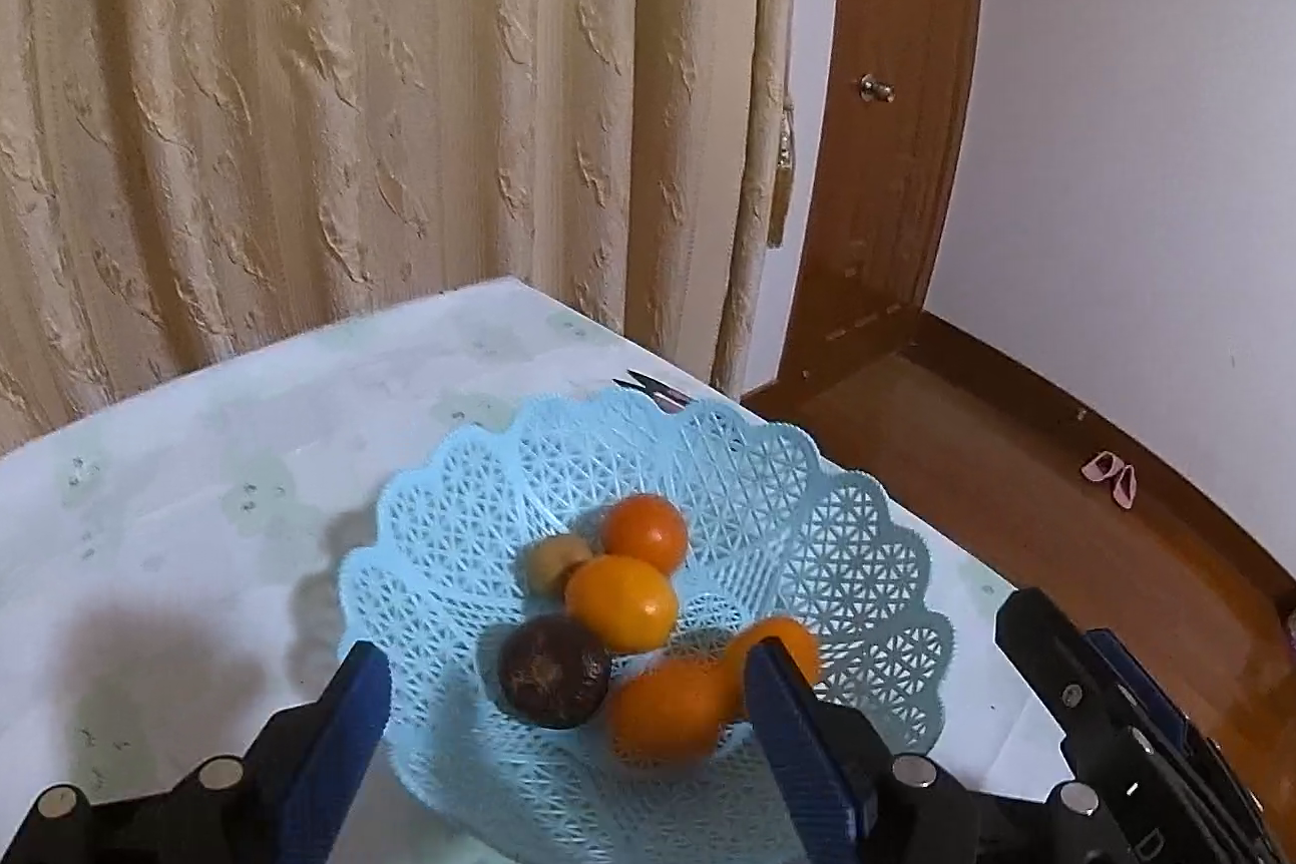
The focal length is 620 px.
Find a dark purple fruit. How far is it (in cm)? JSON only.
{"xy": [554, 671], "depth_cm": 20.5}
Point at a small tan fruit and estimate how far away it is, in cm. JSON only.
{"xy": [556, 563], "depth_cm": 25.1}
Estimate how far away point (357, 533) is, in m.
0.292
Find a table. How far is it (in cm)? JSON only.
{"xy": [123, 578], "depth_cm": 26.0}
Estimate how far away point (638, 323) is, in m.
0.934
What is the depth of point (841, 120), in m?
1.168
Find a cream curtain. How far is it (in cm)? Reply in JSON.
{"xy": [274, 127], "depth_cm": 49.7}
